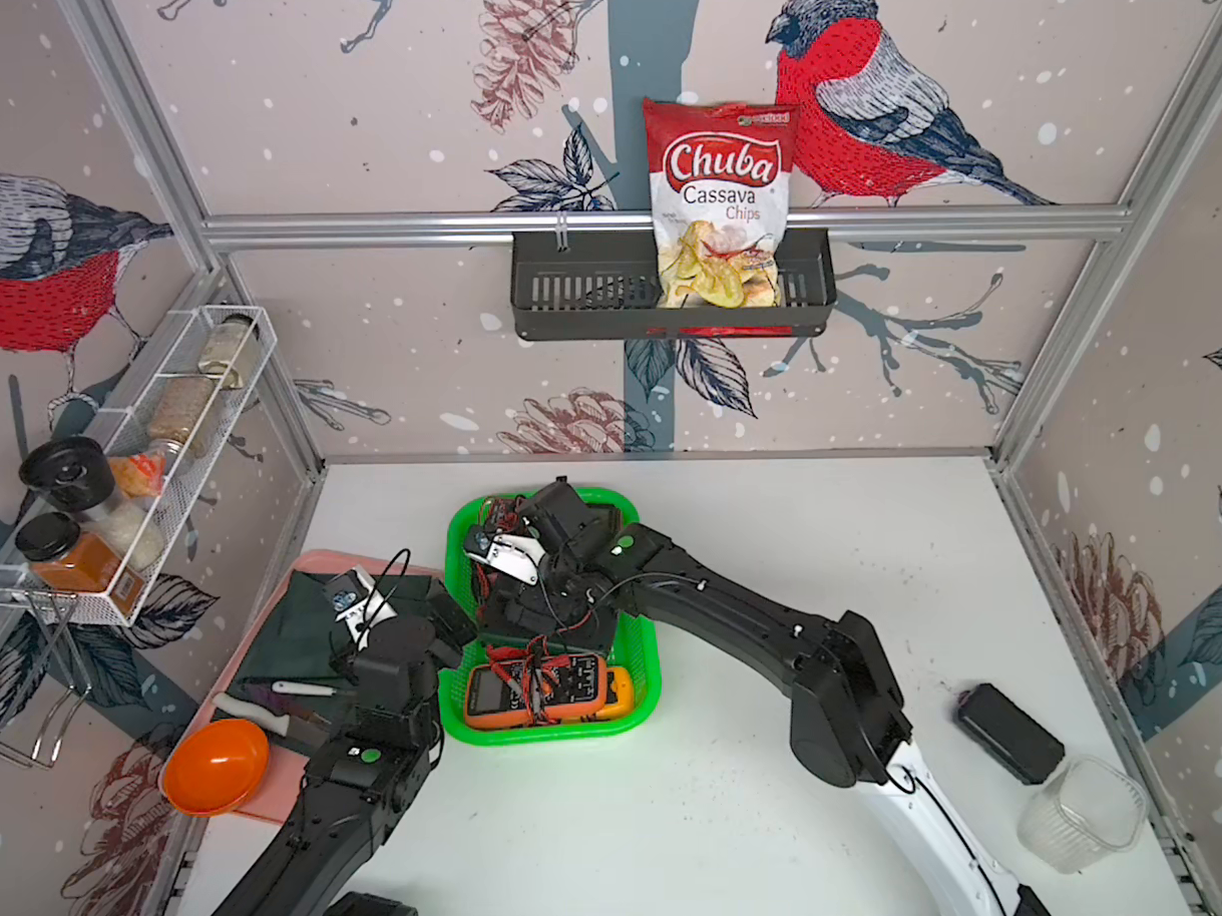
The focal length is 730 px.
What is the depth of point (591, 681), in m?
0.864
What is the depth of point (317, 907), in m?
0.508
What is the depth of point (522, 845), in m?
0.845
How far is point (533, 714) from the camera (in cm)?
83.9
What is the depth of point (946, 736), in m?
0.933
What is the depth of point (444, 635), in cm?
74.1
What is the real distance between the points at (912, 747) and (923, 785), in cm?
3.2
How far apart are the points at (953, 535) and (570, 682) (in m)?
0.652
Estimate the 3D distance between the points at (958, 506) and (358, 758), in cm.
97.0
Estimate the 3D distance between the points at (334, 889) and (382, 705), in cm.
14.1
